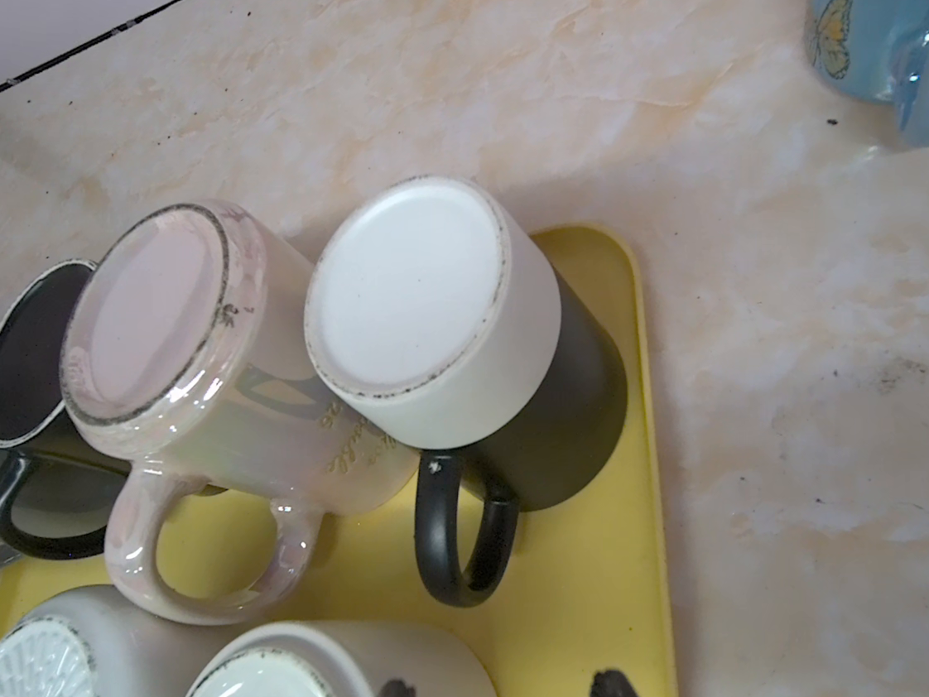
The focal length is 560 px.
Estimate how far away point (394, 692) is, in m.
0.087
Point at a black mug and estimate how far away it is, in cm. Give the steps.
Pixel: (18, 406)
Endpoints: (31, 284), (66, 559)
Size in pixels = sqrt((66 - 31)^2 + (559 - 284)^2) = 277 px
True size ≈ 12.0 cm
Distance from the camera = focal length * true size / size in pixels = 560 * 12.0 / 277 = 24.3 cm
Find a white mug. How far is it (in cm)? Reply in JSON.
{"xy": [194, 392], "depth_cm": 15.8}
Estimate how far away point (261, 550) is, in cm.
27.4
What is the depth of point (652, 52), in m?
0.284
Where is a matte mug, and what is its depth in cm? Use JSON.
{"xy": [454, 340], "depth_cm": 14.3}
